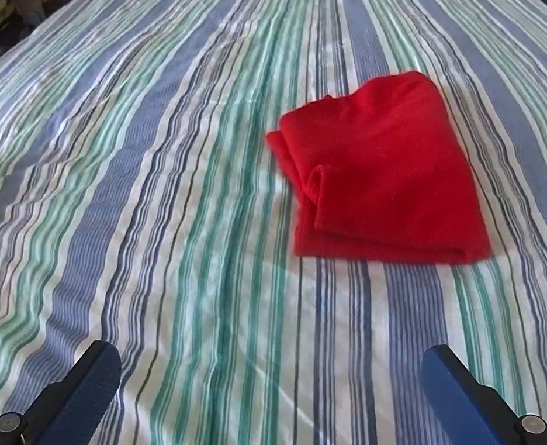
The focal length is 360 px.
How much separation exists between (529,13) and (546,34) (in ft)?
0.588

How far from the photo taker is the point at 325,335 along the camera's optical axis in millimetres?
271

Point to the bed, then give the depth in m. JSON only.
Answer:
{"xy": [214, 265], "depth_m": 0.315}

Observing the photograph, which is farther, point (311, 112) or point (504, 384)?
point (311, 112)

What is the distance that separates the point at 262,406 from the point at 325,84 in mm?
418

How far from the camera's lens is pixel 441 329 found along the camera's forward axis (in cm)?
26.5

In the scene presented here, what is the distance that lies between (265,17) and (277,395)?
2.322ft

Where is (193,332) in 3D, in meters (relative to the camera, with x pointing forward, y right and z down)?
(0.280, -0.066, 0.089)

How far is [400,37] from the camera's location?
0.577 m

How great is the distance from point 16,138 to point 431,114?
2.098 feet

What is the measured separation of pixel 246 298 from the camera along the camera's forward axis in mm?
295

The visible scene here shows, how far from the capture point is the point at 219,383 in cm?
25.1

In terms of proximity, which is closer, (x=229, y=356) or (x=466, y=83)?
(x=229, y=356)

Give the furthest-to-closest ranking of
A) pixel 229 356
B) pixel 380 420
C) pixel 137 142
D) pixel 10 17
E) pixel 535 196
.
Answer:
pixel 10 17 > pixel 137 142 > pixel 535 196 > pixel 229 356 > pixel 380 420

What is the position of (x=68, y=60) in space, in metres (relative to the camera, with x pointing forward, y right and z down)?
(0.665, -0.463, -0.375)

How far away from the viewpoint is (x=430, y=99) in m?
0.390

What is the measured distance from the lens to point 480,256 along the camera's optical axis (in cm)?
29.6

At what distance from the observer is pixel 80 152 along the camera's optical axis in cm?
45.7
